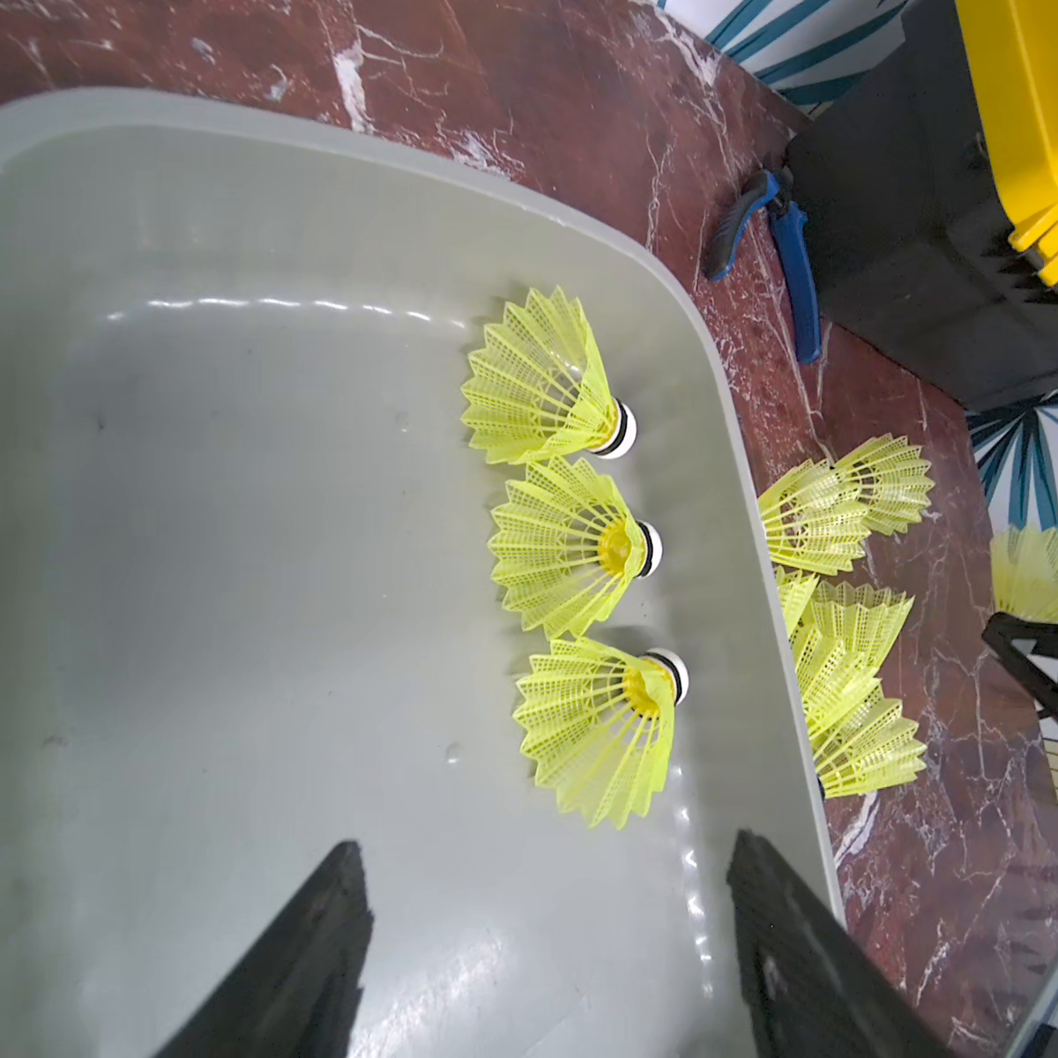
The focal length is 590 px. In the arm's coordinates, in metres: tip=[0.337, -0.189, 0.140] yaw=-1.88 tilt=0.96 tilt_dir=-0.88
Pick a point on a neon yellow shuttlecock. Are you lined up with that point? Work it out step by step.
Neon yellow shuttlecock: at (600, 699)
Going straight down, the gripper lands at: (315, 791)
Gap right in the picture ≈ 0.105 m
Gap up in the picture ≈ 0.027 m
Picture right, in the arm's axes = (cos(yaw), sin(yaw)) = (cos(-1.88), sin(-1.88)) = (-0.304, -0.953)
Picture up, in the arm's axes = (-sin(yaw), cos(yaw)) = (0.953, -0.304)
Move = gap right · picture right + gap up · picture up = 0.105 · (-0.304, -0.953) + 0.027 · (0.953, -0.304) = (-0.006, -0.108) m
Target = tip + move = (0.337, -0.189) + (-0.006, -0.108) = (0.331, -0.297) m
Length of the move = √((-0.006)² + (-0.108)²) = 0.108 m
Lined up (within 0.02 m)? 0.108 ≥ 0.02, so no
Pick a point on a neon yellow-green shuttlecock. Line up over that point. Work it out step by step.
Neon yellow-green shuttlecock: at (882, 468)
Going straight down, the gripper lands at: (315, 791)
Gap right in the picture ≈ 0.328 m
Gap up in the picture ≈ 0.166 m
Picture right, in the arm's axes = (cos(yaw), sin(yaw)) = (cos(-1.88), sin(-1.88)) = (-0.304, -0.953)
Picture up, in the arm's axes = (-sin(yaw), cos(yaw)) = (0.953, -0.304)
Move = gap right · picture right + gap up · picture up = 0.328 · (-0.304, -0.953) + 0.166 · (0.953, -0.304) = (0.058, -0.363) m
Target = tip + move = (0.337, -0.189) + (0.058, -0.363) = (0.395, -0.552) m
Length of the move = √(0.058² + (-0.363)²) = 0.368 m
Already lined up (within 0.02 m)? 0.368 ≥ 0.02, so no
